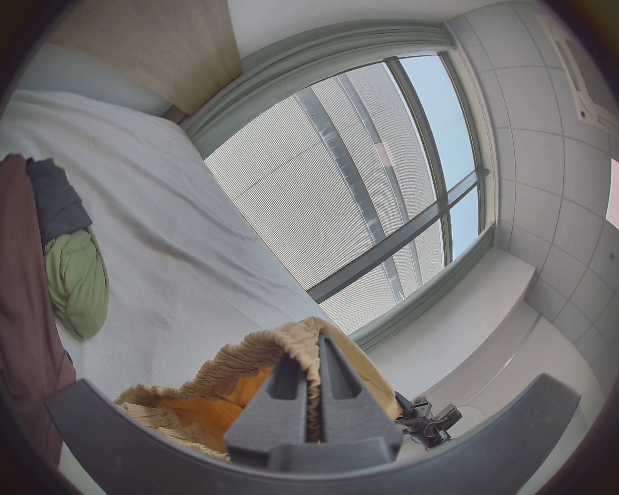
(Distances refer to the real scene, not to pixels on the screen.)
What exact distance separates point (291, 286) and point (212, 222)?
2.078 ft

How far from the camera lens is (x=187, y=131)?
0.689 meters

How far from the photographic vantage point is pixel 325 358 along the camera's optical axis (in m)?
0.064

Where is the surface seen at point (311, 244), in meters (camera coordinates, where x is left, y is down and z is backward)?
(-0.023, -0.028, -1.333)

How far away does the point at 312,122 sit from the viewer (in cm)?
95.7

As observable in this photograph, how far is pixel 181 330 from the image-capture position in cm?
23.2

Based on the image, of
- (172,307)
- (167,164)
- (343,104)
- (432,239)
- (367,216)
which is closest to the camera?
(172,307)

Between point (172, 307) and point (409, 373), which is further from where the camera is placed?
point (409, 373)

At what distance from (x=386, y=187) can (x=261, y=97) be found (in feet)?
3.674

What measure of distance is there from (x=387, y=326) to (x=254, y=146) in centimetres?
210.2

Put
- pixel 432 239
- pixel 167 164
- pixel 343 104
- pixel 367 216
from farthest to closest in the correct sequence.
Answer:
1. pixel 432 239
2. pixel 367 216
3. pixel 343 104
4. pixel 167 164

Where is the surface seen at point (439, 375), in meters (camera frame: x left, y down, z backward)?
(-1.369, 1.337, -1.188)

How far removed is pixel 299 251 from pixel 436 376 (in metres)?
1.936

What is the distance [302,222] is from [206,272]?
2.976 feet

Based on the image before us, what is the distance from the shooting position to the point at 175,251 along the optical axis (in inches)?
12.63

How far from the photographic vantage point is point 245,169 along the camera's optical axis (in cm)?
98.0

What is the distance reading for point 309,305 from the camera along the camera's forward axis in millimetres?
1149

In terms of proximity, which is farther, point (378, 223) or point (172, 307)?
point (378, 223)

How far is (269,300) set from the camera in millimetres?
641

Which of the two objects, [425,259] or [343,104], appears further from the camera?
[425,259]

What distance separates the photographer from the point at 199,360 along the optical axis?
0.746 feet

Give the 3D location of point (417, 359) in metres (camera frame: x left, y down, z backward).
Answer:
(-1.208, 1.245, -1.452)

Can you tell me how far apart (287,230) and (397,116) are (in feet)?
4.277
